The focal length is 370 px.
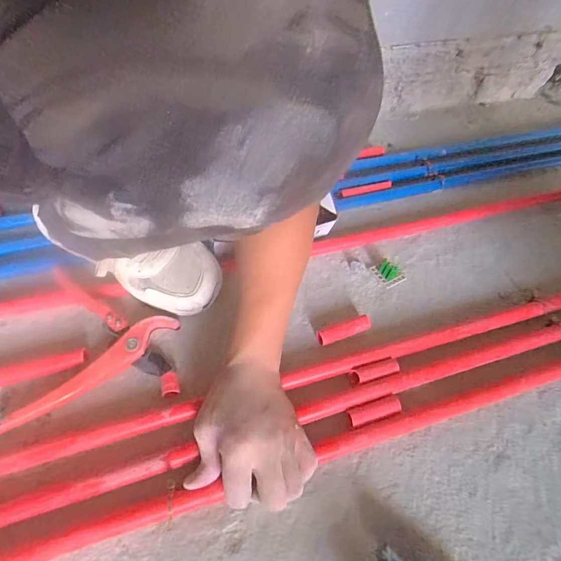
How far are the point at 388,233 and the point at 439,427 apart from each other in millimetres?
304

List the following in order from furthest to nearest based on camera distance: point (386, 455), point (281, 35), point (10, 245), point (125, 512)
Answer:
point (10, 245), point (386, 455), point (125, 512), point (281, 35)

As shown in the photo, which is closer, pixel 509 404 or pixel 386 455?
pixel 386 455

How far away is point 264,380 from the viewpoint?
0.374 m

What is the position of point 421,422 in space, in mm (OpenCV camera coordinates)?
(153, 153, 402)

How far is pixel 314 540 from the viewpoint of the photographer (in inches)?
14.02

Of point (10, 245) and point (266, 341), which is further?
point (10, 245)

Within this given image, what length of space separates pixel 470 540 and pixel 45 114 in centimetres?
47.5

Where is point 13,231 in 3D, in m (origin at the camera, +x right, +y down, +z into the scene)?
(-0.386, -0.071, 0.538)

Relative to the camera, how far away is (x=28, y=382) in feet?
1.418

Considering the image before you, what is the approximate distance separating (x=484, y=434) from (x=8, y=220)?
0.697 m

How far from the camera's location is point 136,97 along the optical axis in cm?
13.2

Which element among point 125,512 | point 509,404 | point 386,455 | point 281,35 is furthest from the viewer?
point 509,404

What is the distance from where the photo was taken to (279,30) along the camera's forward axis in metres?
0.119

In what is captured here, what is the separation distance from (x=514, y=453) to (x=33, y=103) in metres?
0.524

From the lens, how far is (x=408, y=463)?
401mm

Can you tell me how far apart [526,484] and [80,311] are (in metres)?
0.564

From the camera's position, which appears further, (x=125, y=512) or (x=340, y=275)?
(x=340, y=275)

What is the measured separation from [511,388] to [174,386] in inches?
15.84

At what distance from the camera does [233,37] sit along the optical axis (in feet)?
0.388

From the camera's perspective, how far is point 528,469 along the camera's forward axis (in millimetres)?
405

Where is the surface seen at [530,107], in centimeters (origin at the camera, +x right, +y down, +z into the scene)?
(64.2, -44.4, 95.6)

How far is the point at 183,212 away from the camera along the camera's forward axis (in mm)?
190
